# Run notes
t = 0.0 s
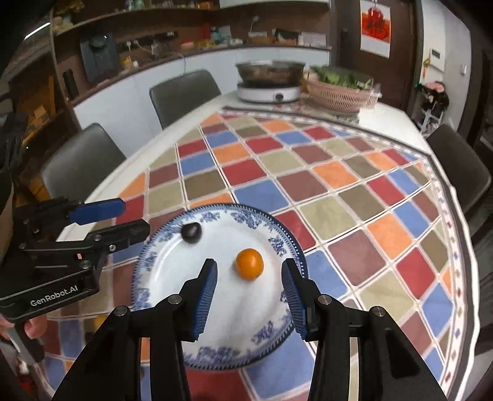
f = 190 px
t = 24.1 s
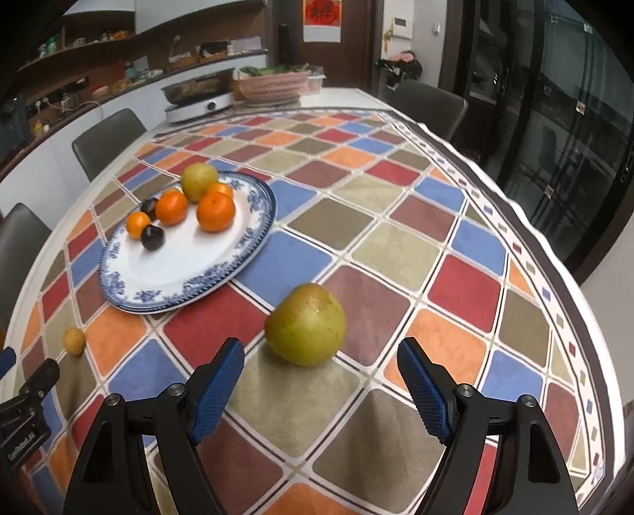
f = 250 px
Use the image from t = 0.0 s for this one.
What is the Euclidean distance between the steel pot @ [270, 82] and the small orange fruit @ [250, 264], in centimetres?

59.7

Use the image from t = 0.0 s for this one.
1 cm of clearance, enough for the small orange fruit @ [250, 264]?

No

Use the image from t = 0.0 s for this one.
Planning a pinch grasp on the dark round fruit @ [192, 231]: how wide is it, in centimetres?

2.8

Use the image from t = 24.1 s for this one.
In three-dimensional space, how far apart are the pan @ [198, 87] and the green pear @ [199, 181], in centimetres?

55.8

